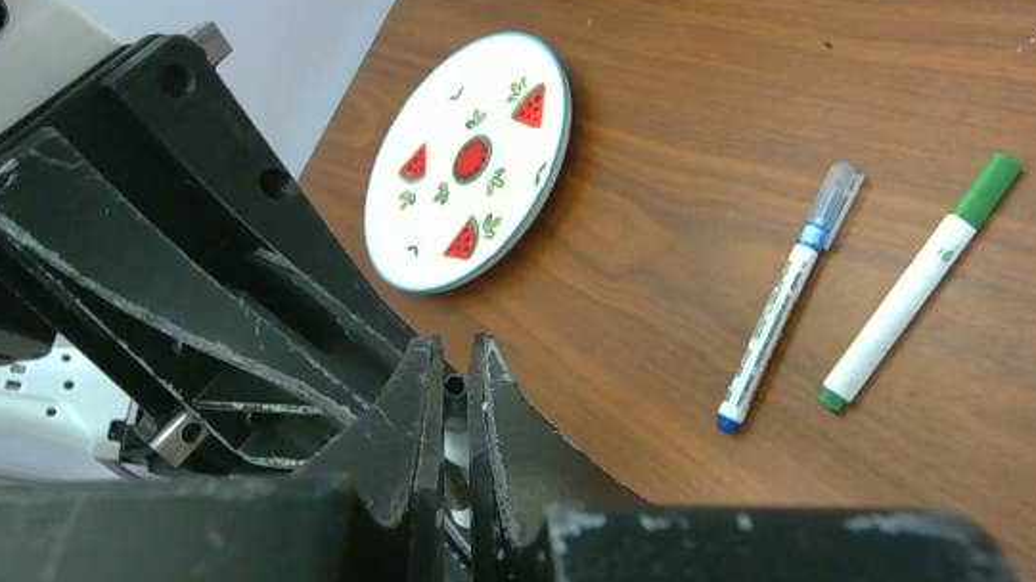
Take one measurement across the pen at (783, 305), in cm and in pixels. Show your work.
Physical span ~ 13.5 cm
Endpoints: (724, 431), (851, 165)
Apparent span = sqrt((851 - 724)**2 + (431 - 165)**2) = 295 px
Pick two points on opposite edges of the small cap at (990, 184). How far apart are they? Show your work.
Physical span ~ 2.9 cm
Endpoints: (965, 219), (1011, 158)
Apparent span = sqrt((1011 - 965)**2 + (219 - 158)**2) = 76 px
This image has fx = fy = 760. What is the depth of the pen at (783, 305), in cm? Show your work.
Distance = focal length * physical span / apparent span = 760 * 13.5 / 295 = 34.8 cm
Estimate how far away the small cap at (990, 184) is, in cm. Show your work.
Distance = focal length * physical span / apparent span = 760 * 2.9 / 76 = 29.0 cm
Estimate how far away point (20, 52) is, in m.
0.169
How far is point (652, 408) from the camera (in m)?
0.382
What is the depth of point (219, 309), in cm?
16.5
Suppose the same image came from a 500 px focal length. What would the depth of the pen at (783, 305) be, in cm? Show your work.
Distance = focal length * physical span / apparent span = 500 * 13.5 / 295 = 22.9 cm
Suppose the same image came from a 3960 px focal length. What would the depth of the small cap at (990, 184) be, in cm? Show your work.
Distance = focal length * physical span / apparent span = 3960 * 2.9 / 76 = 151.1 cm
